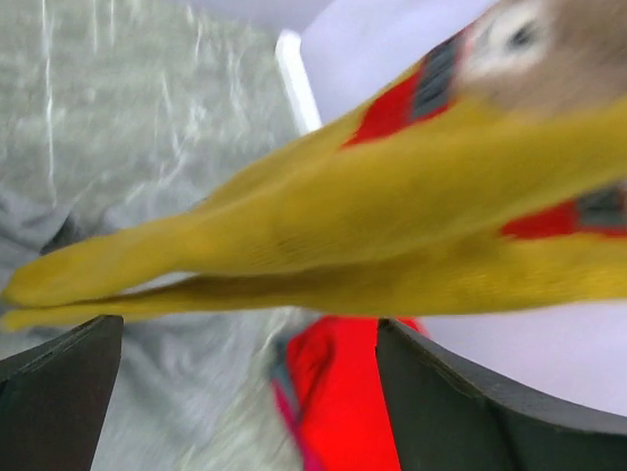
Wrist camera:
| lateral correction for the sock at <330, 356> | right |
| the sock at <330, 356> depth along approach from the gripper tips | 107mm |
